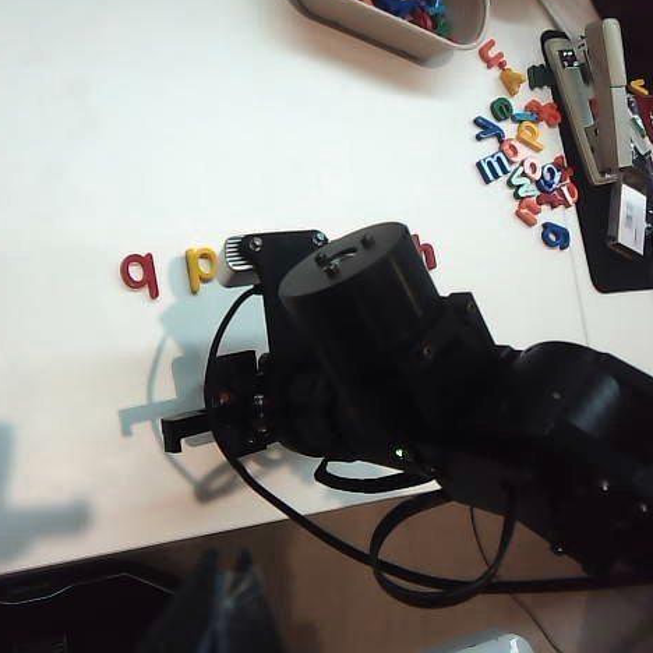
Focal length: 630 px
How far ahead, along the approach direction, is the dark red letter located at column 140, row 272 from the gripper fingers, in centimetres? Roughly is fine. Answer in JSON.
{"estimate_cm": 34}
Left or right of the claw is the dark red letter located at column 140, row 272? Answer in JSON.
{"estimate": "left"}
